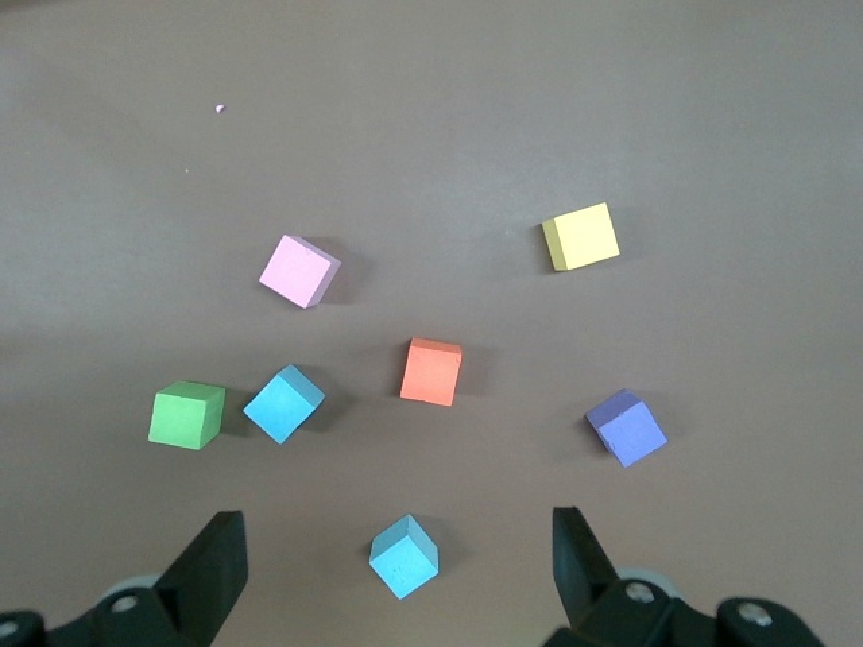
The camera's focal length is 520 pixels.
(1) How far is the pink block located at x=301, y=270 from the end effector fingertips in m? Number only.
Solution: 0.445
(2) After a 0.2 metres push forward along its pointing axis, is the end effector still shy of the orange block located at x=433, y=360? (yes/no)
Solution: yes
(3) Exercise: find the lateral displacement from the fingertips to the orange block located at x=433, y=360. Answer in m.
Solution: 0.014 to the right
